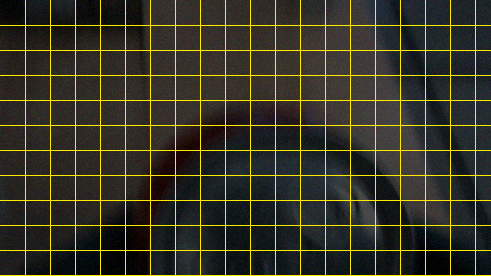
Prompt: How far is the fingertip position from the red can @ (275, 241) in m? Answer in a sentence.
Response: The gap is 0.03 meters.

